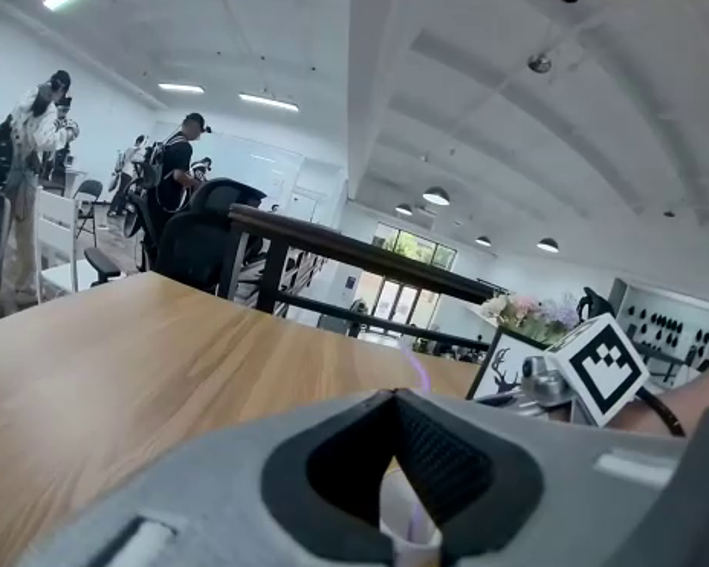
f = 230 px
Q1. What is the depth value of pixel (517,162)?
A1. 3.8 m.

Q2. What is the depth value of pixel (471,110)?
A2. 3.0 m.

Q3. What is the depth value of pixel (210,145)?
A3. 4.6 m.

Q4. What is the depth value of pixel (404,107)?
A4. 3.7 m.

